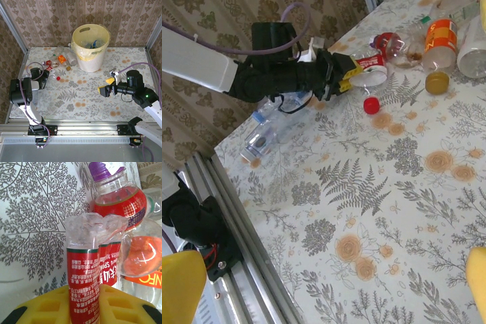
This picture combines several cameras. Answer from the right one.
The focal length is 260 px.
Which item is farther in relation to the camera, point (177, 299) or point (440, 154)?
point (440, 154)

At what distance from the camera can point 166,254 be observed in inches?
22.98

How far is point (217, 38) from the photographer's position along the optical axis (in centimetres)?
66.9

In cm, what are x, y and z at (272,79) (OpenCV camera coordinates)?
(-9.0, -14.4, 46.1)

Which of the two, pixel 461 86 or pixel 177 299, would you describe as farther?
pixel 461 86

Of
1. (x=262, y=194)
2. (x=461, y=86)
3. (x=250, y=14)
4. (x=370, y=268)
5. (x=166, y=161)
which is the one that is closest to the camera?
(x=370, y=268)

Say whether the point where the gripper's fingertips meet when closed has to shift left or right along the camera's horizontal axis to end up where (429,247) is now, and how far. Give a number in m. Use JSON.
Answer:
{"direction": "right", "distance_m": 0.136}

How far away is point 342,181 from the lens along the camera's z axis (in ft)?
1.55

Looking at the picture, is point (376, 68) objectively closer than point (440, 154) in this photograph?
No

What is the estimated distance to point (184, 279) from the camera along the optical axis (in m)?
0.08

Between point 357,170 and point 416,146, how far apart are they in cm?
11.0

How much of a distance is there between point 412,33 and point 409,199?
377 mm

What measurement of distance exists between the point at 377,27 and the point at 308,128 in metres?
0.36

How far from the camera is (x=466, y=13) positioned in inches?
21.03

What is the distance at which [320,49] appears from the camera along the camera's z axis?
1.745ft

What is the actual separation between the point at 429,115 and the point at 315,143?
0.23 meters

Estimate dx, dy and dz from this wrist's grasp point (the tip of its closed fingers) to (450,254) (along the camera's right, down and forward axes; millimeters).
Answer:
(158, 82, 235)

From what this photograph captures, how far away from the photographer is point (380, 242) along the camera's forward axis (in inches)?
14.93

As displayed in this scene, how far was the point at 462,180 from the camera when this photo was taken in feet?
1.23

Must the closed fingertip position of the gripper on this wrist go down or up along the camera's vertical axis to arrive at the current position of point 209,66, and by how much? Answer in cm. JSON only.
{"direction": "up", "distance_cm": 17.8}

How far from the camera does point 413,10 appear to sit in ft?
2.24

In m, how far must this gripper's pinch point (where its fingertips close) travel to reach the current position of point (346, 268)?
0.31

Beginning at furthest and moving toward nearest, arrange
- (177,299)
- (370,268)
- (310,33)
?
(310,33), (370,268), (177,299)

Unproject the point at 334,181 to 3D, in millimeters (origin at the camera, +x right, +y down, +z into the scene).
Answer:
(20, 35, 480)

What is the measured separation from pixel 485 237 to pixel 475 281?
0.928 ft

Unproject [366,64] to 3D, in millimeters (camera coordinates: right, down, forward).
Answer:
(94, -213, 572)

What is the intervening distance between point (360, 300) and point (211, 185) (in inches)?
17.93
